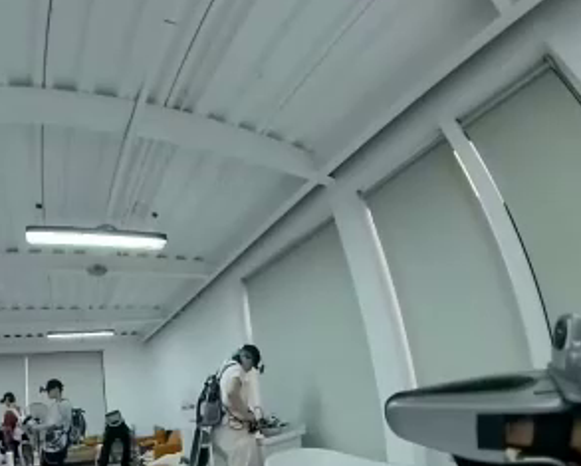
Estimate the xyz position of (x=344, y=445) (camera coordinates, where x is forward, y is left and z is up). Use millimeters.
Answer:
(2208, -575, -1736)

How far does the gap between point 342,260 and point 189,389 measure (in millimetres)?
3108

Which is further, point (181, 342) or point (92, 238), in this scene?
point (181, 342)

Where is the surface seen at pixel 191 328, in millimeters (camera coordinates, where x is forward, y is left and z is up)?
(4219, 1470, -1415)

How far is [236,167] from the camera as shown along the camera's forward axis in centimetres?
253.3

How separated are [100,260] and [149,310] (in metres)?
1.73

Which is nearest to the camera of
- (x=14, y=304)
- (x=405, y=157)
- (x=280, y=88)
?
(x=280, y=88)

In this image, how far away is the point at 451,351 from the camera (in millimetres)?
1914

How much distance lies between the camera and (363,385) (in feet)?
7.43

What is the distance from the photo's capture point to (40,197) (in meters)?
1.93

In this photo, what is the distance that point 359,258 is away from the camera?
2385mm

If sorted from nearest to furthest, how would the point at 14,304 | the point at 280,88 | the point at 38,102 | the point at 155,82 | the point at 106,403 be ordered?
the point at 38,102 < the point at 155,82 < the point at 280,88 < the point at 14,304 < the point at 106,403

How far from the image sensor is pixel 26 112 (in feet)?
4.09

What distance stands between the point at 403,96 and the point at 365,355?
1862 mm

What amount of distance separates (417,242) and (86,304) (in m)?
4.29

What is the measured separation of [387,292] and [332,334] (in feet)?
2.18

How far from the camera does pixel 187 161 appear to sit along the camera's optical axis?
7.556 feet

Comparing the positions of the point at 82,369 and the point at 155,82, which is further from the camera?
the point at 82,369

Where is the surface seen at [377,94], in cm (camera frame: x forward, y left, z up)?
(222.9, -63.2, 97.9)

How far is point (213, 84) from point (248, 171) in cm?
88.4

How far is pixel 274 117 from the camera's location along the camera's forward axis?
2.21m

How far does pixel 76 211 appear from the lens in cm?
222.9

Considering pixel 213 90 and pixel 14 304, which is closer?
pixel 213 90
